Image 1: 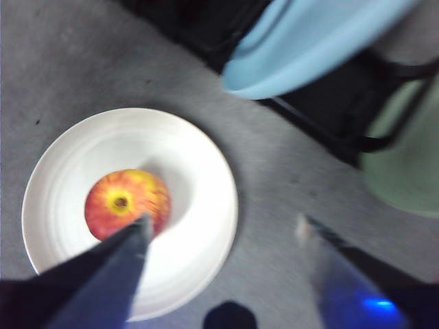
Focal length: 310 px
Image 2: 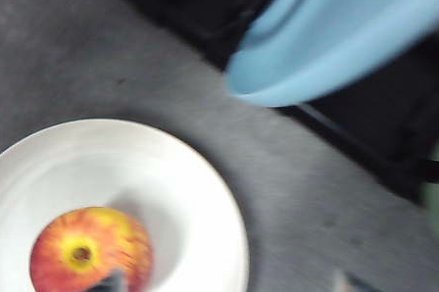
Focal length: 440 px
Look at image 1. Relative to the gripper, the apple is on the left.
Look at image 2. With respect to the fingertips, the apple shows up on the left side of the frame.
